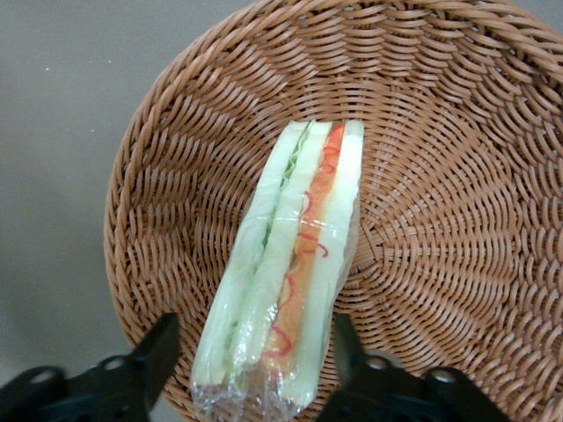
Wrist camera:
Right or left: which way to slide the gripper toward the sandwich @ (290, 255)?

Right, that's it.

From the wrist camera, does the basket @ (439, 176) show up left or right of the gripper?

My answer: right.

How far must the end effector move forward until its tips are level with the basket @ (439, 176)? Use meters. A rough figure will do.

0.06 meters in the pointing direction.

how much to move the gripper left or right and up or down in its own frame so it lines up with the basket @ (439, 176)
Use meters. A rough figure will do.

Move the gripper 0.11 meters to the right and 0.07 meters up.

